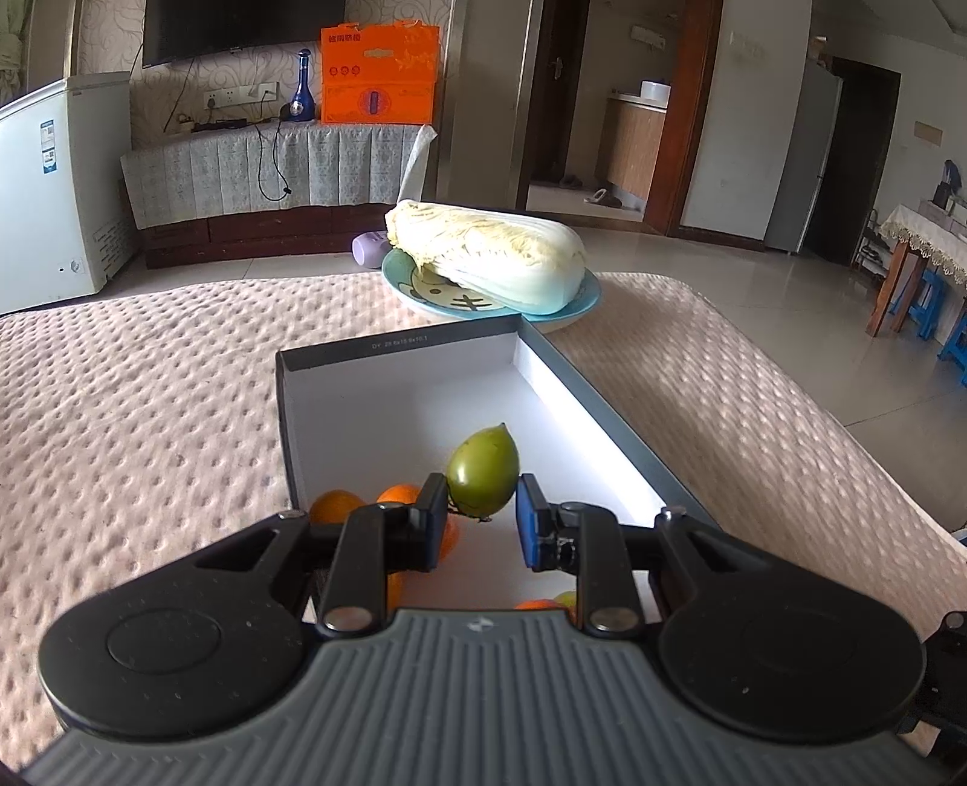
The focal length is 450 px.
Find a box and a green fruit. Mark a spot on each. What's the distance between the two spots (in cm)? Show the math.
Box: at (378, 69), depth ≈ 125.1 cm
Green fruit: at (485, 465), depth ≈ 14.5 cm
Gap across the image ≈ 114.2 cm
Depth gap = 125.1 - 14.5 = 110.6 cm
Distance = sqrt(gap across the image^2 + depth gap^2) = sqrt(114.2^2 + 110.6^2) = 159.0 cm
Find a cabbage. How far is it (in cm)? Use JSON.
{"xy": [525, 263], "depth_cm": 36.2}
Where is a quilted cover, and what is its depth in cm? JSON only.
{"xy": [139, 446], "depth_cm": 23.3}
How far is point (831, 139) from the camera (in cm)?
215.6
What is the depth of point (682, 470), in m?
0.272
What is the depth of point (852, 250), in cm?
279.9
